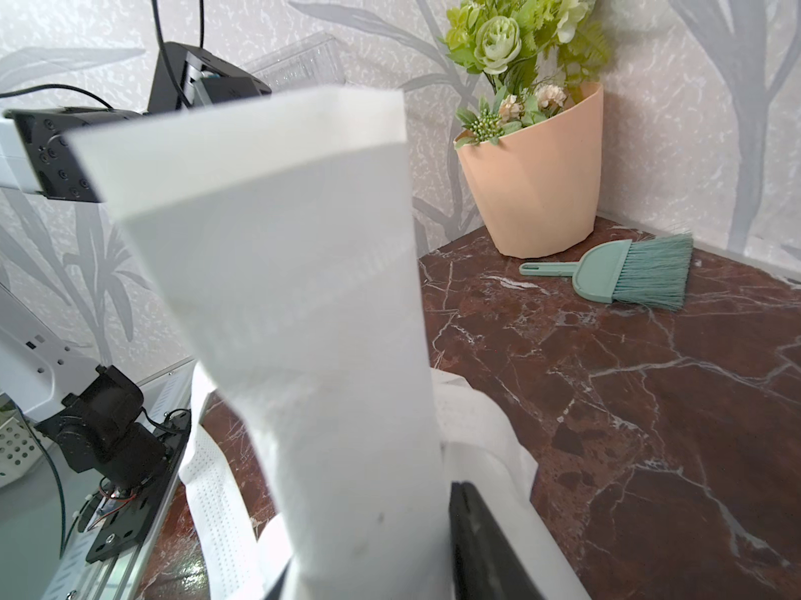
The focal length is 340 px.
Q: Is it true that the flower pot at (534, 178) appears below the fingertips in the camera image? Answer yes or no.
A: no
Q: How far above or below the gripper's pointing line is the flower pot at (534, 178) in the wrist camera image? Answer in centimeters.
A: up 2.7 centimetres
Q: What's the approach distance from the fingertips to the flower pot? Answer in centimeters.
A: about 39.6 centimetres
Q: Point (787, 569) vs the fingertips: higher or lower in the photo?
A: lower
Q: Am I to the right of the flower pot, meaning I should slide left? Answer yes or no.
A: no
